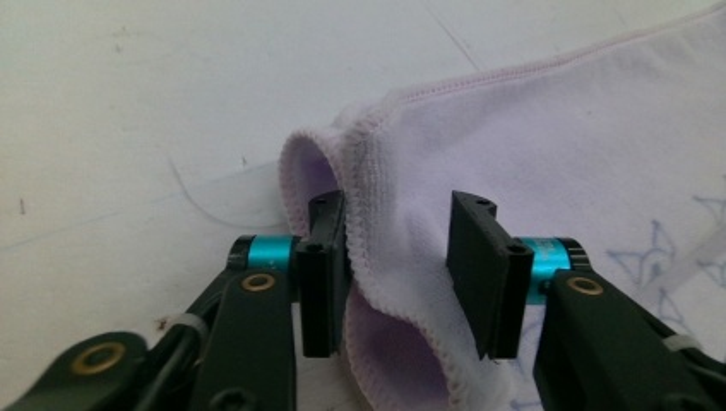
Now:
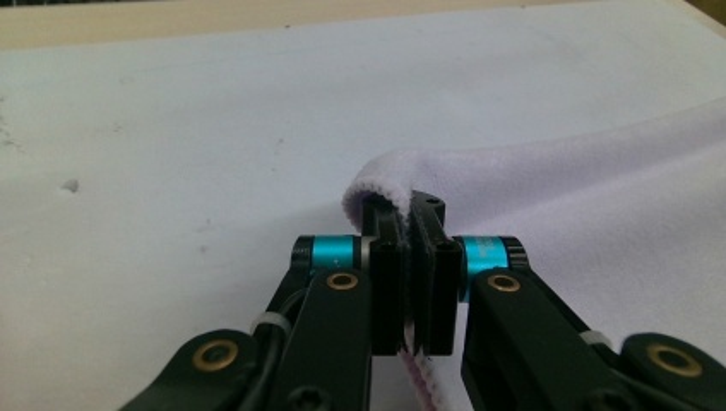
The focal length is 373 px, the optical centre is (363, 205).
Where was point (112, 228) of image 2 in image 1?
[22, 27]
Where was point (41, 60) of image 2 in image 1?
out of view
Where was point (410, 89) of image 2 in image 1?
out of view
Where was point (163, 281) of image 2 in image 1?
[79, 71]
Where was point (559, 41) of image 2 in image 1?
out of view
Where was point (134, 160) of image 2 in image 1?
out of view
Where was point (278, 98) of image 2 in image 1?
out of view
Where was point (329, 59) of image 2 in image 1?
out of view
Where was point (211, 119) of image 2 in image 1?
out of view
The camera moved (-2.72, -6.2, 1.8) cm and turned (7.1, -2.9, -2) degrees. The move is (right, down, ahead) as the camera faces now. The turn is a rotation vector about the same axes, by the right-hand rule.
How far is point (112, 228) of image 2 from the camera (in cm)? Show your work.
Same point in image 1: (22, 27)
Lens distortion: small
Without the rotation = (22, 27) rotated by (-7.1, 2.9, 2) degrees = (75, 77)
Disparity in y = 77 - 228 = -151 px
Pixels from centre = 77 - 205 = -128 px
Depth = (focal length * move down - pixels from centre * move ahead) / disparity = (373 * (-6.2) - (-128) * 1.8) / (-151) = (-2312.6 - (-230.4)) / (-151) = -2082.2 / (-151) = 13.8 cm
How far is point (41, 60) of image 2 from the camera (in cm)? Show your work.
Same point in image 1: out of view, so can't triangulate
Depth: about 17.9 cm
